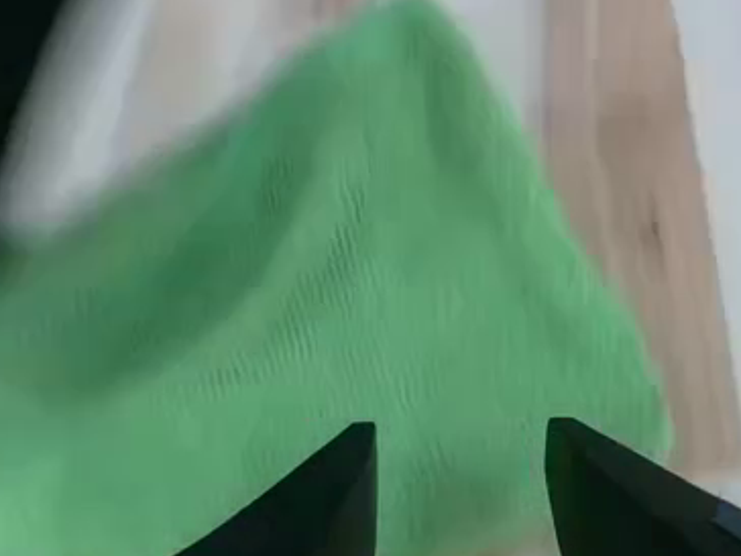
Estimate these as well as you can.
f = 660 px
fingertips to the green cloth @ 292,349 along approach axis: 0.062 metres
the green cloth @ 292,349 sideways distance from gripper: 0.037 metres left
